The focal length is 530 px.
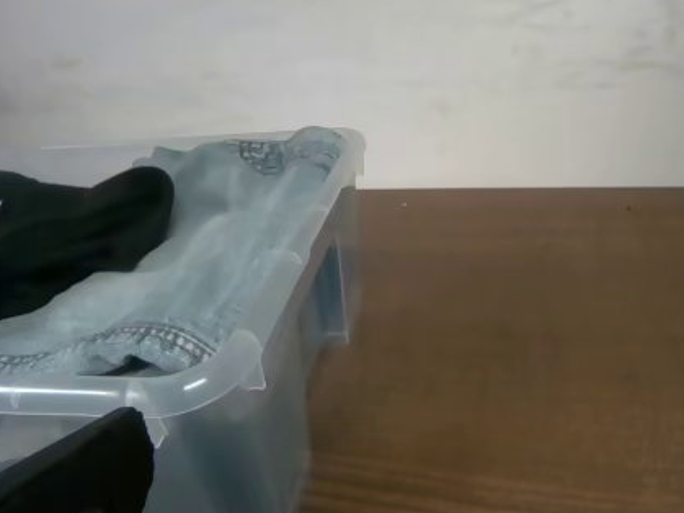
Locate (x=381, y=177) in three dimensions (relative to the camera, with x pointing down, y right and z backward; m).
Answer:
(-0.097, 0.049, -0.643)

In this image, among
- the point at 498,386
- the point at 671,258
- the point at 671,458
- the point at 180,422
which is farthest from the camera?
the point at 671,258

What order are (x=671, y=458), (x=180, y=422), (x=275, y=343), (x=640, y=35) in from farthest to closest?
(x=640, y=35), (x=671, y=458), (x=275, y=343), (x=180, y=422)

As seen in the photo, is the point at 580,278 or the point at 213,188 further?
the point at 580,278

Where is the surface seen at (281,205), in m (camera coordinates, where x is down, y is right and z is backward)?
(-0.029, -0.033, -0.302)

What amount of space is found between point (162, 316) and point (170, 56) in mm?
504

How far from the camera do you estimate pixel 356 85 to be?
593mm

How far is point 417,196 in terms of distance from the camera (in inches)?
24.00

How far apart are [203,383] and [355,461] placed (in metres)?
0.152

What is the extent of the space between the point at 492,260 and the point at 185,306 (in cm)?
30.5

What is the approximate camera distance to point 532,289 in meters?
0.420

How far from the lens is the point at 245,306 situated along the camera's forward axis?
0.226m

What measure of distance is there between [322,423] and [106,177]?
0.263 meters

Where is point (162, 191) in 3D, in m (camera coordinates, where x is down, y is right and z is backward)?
(-0.041, -0.111, -0.345)

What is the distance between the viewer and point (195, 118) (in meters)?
0.676

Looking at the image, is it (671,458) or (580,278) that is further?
(580,278)

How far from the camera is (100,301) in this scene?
29.6 cm

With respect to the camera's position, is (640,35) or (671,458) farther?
(640,35)

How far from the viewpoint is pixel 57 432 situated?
19.5cm

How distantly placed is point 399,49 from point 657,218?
1.044 ft

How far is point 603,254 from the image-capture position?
451 millimetres

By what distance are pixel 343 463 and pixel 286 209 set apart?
0.147 m

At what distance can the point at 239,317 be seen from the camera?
0.721 ft
